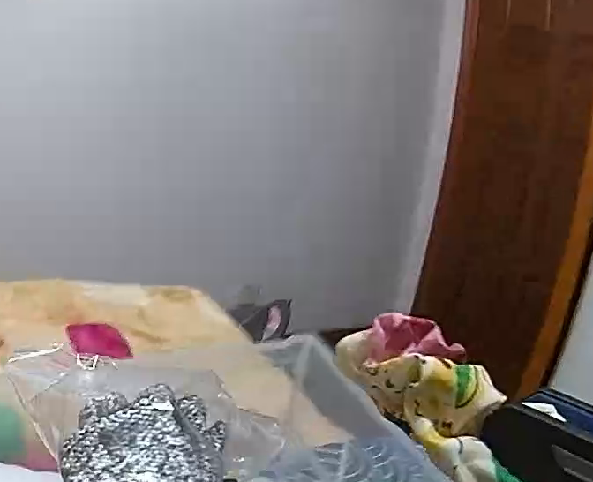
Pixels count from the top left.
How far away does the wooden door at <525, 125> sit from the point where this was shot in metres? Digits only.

1.92

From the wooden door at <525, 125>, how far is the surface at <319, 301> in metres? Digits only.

1.08

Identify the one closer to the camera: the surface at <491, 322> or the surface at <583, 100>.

surface at <583, 100>

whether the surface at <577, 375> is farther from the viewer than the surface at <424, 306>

no

